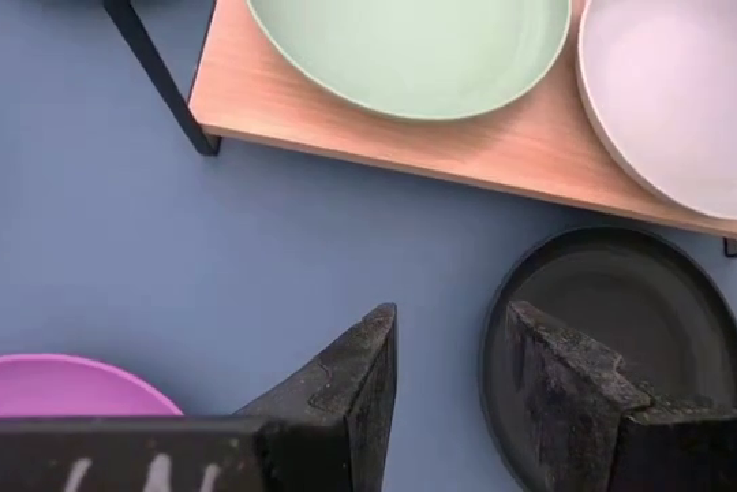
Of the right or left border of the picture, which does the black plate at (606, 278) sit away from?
left
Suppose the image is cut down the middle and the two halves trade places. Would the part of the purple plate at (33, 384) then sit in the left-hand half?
no
